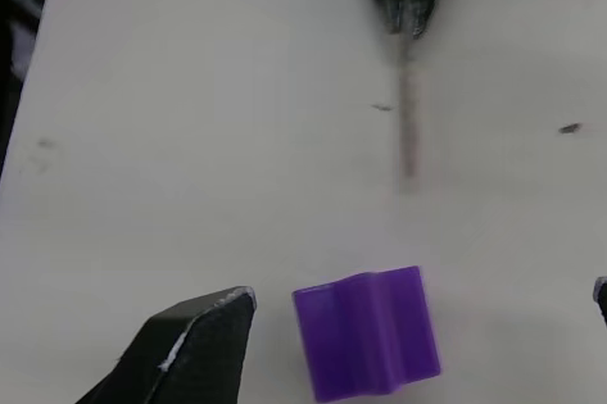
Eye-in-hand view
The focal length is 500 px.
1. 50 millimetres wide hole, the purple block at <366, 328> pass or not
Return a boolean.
True
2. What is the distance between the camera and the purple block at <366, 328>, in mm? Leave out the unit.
113
